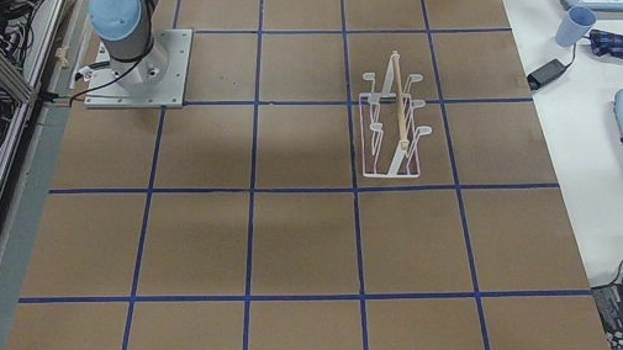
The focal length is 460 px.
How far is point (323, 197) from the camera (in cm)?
105.3
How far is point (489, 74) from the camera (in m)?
1.220
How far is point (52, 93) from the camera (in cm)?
214.6
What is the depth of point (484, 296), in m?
0.941
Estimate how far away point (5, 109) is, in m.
1.918
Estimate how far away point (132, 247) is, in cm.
99.8
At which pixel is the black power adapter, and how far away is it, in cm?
(554, 67), 130.0 cm
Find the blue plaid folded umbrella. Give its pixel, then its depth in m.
(606, 44), 1.324 m
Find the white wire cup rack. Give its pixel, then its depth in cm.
(390, 138), 111.2 cm
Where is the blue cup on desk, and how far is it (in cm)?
(577, 21), 130.3 cm
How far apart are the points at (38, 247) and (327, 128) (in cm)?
70.7
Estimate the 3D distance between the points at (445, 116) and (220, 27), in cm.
67.0
